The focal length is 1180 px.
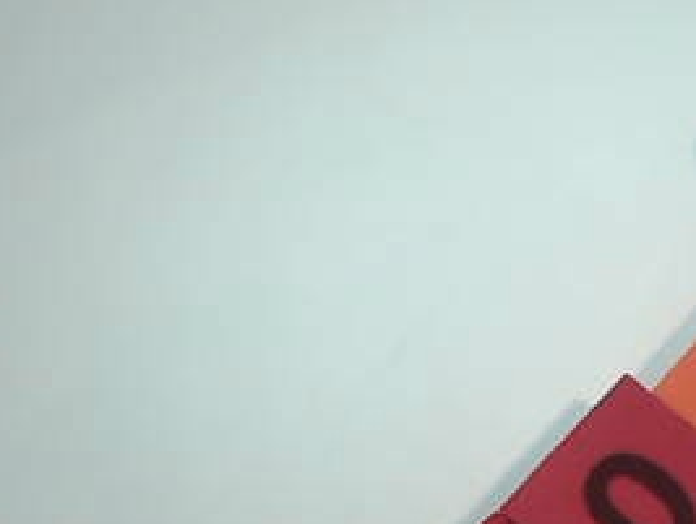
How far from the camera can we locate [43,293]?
40.4cm

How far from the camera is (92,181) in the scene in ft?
1.365

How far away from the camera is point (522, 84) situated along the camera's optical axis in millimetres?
402

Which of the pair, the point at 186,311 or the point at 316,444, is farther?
the point at 186,311

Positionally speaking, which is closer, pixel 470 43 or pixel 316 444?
pixel 316 444

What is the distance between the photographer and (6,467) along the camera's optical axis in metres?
0.384

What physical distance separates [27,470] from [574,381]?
17.1 centimetres

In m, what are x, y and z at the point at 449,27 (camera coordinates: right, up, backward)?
(0.035, 0.080, -0.415)

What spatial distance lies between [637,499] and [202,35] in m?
0.229

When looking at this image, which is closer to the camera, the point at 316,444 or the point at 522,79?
the point at 316,444

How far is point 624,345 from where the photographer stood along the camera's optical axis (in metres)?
0.363

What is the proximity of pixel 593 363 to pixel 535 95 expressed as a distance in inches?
3.79

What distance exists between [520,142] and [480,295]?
56 millimetres

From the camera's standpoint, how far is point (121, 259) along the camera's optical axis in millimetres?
404

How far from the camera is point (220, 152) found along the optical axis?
412mm

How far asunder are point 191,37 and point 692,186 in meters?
0.179

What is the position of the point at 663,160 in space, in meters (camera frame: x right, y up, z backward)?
(0.103, 0.034, -0.383)

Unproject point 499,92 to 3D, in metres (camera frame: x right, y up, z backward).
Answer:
(0.051, 0.057, -0.403)

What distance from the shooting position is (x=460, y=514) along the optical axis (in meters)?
0.352

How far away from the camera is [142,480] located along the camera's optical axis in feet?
1.228

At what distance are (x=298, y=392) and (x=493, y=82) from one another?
0.124 meters
